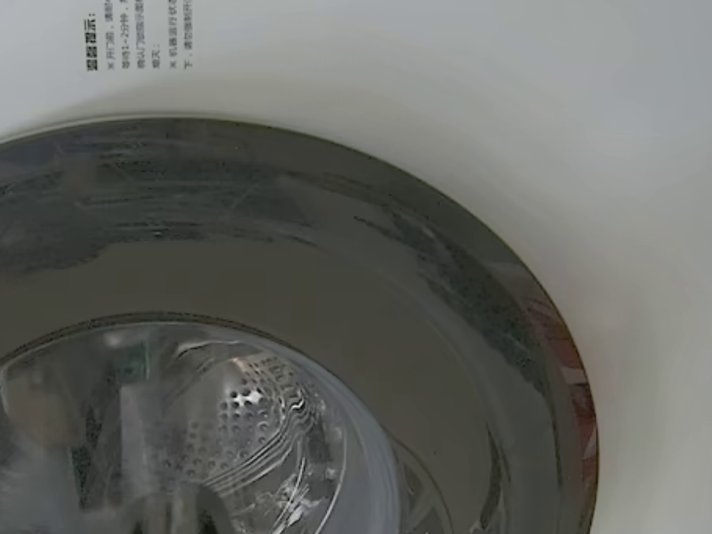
camera depth of the surface at [698, 104]: 0.392 m
dist the surface at [653, 54] to the surface at [697, 176]: 0.064 m
the surface at [653, 54] camera depth: 0.377 m
line length the surface at [698, 104] to the surface at [381, 44]: 0.148 m
the surface at [287, 49] distance to camera: 0.330 m
